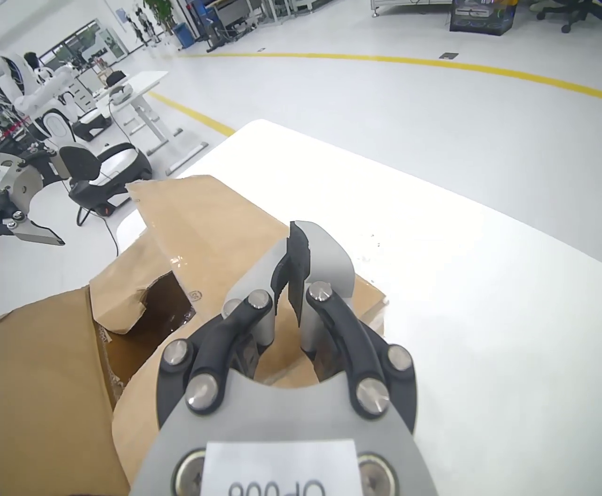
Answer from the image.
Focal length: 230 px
(1) Which is closer to where the photo was taken from, the white counter at [471, 282] or the cardboard box at [47, 375]?
Solution: cardboard box
(2) Report the depth value at the surface at [488, 121]. (Unit: m) No need to be exact.
Solution: 1.2
(3) How far is the surface at [413, 11] from me, looking through this camera (m)? No need to be exact.
Solution: 2.4
(4) What's the depth of the surface at [231, 61] in this frame (m)? No need to be exact.
Solution: 3.4
(5) Distance from the white counter at [471, 282] to the cardboard box at [47, 375] (m)? No need to be exact.
Solution: 0.5
